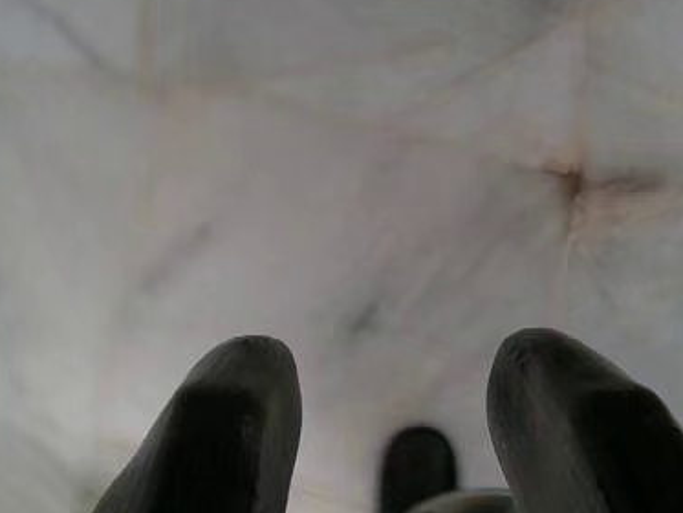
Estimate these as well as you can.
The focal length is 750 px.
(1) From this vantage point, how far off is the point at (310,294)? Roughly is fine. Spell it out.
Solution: Sixty-five centimetres.
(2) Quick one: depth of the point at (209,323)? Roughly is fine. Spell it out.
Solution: Sixty-five centimetres.
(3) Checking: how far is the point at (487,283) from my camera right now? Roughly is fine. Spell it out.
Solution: Sixty-five centimetres.
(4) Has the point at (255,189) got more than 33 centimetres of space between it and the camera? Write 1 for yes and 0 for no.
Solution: 1
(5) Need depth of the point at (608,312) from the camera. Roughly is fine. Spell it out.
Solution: Sixty-five centimetres.
